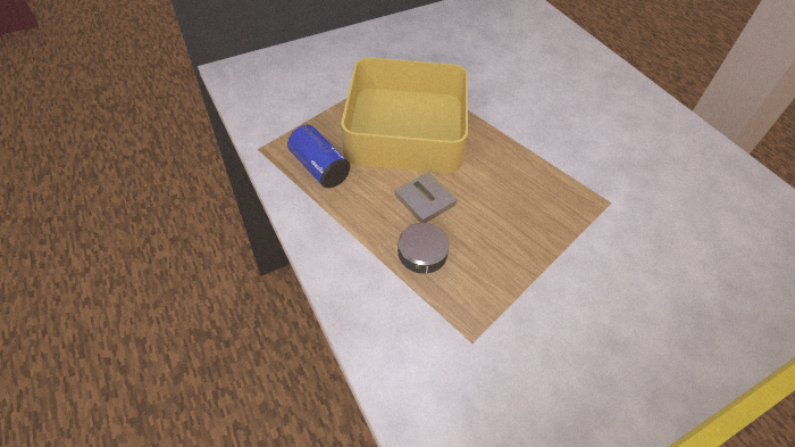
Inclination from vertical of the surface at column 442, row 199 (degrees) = 89°
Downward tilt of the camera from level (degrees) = 53°
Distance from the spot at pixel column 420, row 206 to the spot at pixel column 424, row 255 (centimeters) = 11.8 cm
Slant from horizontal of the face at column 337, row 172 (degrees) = 90°
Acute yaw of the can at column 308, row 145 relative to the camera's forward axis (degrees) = 42°
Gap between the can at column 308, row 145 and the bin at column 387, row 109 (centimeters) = 2.0 cm
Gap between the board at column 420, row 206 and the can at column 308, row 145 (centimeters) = 9.3 cm
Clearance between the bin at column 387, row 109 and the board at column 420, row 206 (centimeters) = 1.5 cm
